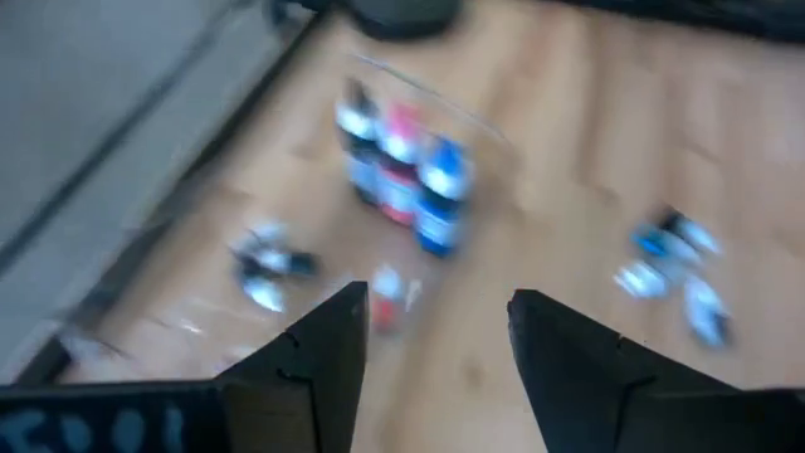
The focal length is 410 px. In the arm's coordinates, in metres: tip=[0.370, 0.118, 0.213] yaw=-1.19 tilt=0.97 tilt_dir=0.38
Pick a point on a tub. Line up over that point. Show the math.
Tub: pixel (440, 208)
Spot straight below the gripper: (425, 442)
Error right in the image ≈ 0.014 m
Error up in the image ≈ 0.142 m
Image right, in the arm's axes = (cos(yaw), sin(yaw)) = (cos(-1.19), sin(-1.19)) = (0.372, -0.928)
Image up, in the arm's axes = (-sin(yaw), cos(yaw)) = (0.928, 0.372)
Move = error right * image right + error up * image up = 0.014 * (0.372, -0.928) + 0.142 * (0.928, 0.372) = (0.137, 0.040) m
Target = tip + move = (0.370, 0.118) + (0.137, 0.040) = (0.507, 0.158) m
Length of the move = sqrt(0.137^2 + 0.040^2) = 0.143 m
Already lined up (within 0.02 m)? 0.143 >= 0.02, so no
